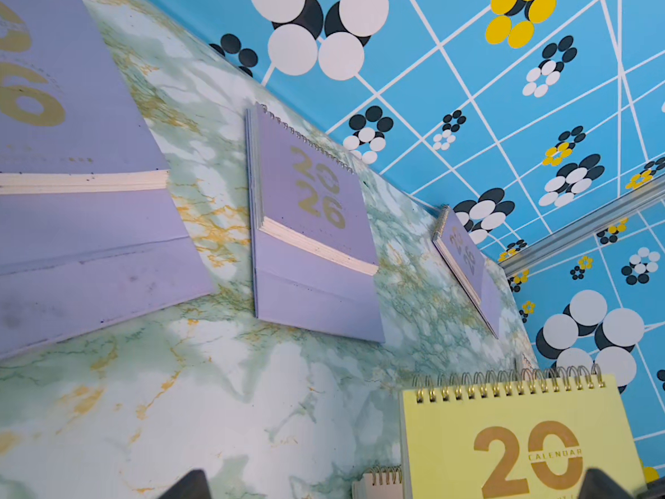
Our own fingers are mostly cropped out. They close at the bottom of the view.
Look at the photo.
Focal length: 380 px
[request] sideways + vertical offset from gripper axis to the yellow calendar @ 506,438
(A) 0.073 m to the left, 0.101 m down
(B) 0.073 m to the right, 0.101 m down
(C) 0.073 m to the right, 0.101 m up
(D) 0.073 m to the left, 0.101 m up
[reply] B
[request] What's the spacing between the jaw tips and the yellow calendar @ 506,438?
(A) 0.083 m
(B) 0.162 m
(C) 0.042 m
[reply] B
